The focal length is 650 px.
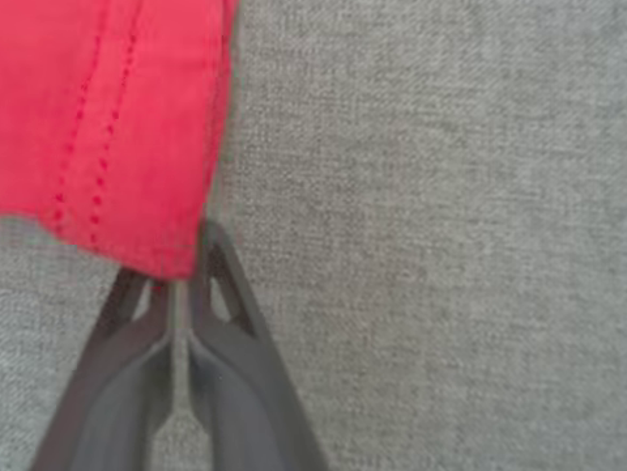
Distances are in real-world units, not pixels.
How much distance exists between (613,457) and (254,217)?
0.218 feet

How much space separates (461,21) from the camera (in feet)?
0.382

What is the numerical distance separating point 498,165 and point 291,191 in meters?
0.035

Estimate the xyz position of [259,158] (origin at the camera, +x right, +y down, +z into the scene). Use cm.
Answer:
(-1.0, -1.3, 11.3)

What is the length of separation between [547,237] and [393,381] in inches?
1.36

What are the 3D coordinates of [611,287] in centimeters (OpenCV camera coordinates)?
(4.7, 0.8, 11.3)

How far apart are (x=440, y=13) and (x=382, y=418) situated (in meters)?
0.070

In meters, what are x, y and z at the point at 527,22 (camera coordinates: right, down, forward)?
(0.037, -0.037, 0.117)

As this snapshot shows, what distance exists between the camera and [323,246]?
0.367ft

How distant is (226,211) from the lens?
0.365ft

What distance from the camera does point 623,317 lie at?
0.113m

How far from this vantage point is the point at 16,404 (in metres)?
0.109

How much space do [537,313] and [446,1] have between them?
0.055m

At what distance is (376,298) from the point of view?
0.112 metres

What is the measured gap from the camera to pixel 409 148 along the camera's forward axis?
11.4 centimetres

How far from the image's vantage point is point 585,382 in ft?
0.366

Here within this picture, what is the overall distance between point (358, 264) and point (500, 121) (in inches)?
1.36

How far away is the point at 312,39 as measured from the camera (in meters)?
0.115
